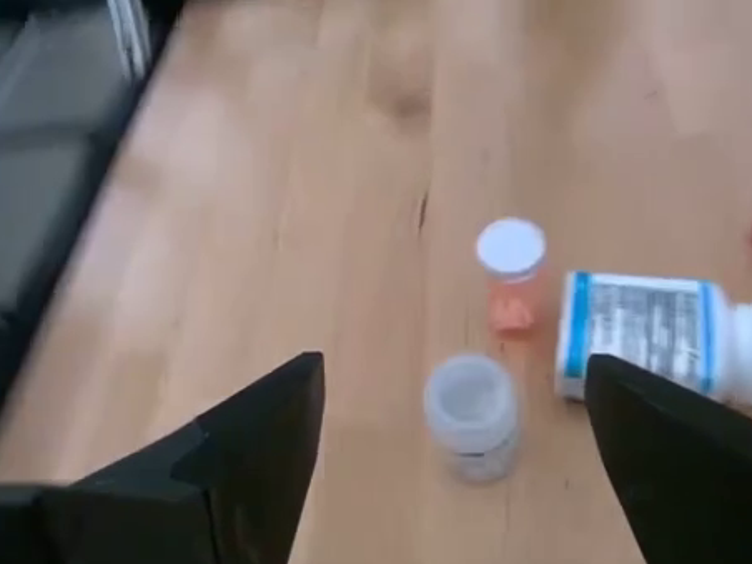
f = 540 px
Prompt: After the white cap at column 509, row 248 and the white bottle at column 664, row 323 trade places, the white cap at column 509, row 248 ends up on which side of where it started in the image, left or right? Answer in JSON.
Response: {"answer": "right"}

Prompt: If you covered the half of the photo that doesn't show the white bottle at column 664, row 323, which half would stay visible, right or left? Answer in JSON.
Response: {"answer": "right"}

